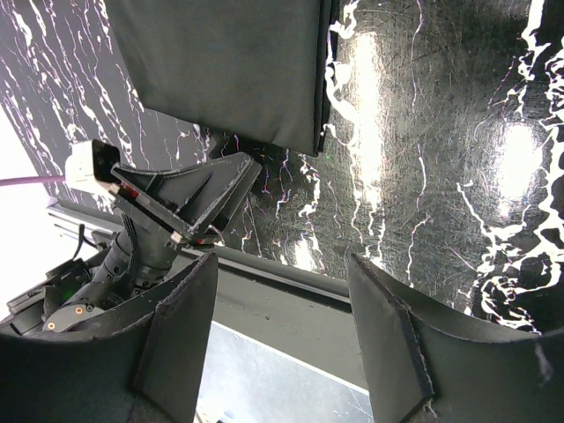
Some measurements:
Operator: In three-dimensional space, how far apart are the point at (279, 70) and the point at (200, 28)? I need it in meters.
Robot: around 0.084 meters
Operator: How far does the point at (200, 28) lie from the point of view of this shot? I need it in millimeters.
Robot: around 297 millimeters
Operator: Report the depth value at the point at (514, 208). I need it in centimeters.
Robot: around 22.9 centimeters
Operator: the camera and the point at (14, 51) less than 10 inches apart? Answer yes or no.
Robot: no
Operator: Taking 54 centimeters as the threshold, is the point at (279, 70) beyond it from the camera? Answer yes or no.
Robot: no
